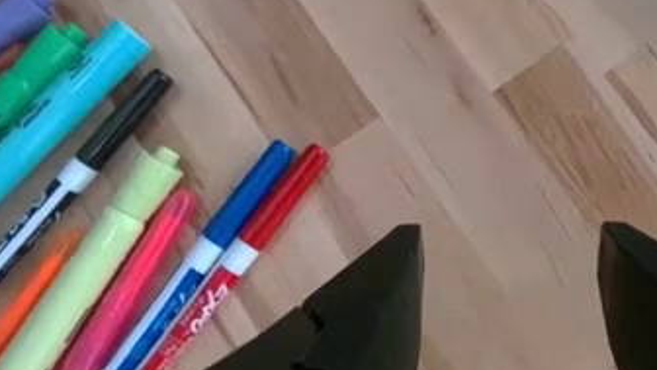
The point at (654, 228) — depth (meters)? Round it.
0.25 m.
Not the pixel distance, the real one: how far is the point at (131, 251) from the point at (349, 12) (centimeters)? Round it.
13 cm.
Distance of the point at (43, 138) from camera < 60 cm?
Yes.
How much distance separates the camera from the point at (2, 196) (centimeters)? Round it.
28 cm.
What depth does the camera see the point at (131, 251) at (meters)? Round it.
0.28 m.
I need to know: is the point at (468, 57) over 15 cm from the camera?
Yes.
